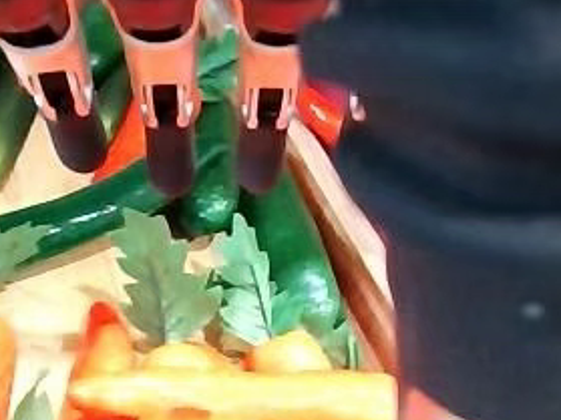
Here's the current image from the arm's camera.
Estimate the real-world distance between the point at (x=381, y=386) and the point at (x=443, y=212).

Roughly 207 millimeters.

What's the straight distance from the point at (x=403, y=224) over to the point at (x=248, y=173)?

117 millimeters

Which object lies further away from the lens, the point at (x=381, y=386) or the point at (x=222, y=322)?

The point at (x=222, y=322) is further.

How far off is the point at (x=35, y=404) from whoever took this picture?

The point at (x=35, y=404) sits about 187 millimeters away.

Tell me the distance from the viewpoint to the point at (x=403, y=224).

Roughly 61 millimeters.

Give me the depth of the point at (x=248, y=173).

176 millimeters from the camera.

